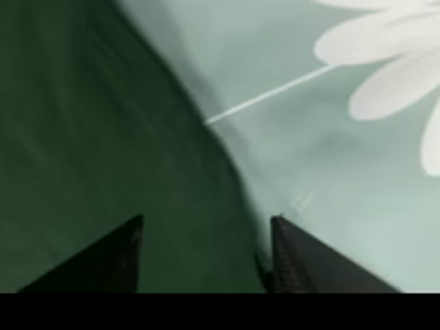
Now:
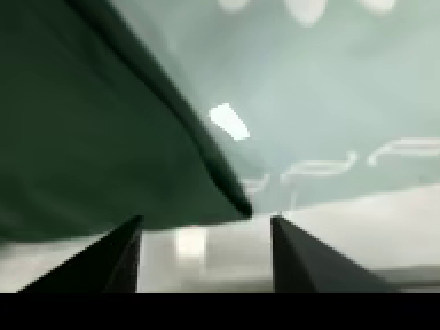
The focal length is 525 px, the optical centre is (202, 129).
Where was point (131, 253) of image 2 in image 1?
on the gripper
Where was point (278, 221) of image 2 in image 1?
on the gripper
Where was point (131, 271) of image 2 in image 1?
on the gripper
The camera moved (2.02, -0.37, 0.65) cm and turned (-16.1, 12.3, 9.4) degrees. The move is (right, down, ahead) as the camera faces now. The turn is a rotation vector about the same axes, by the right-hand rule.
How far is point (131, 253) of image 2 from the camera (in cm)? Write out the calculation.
Same point in image 1: it moves with the camera, so can't triangulate
Depth by eye ≈ 17.0 cm
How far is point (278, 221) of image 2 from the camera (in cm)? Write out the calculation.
Same point in image 1: it moves with the camera, so can't triangulate
Depth by eye ≈ 19.0 cm
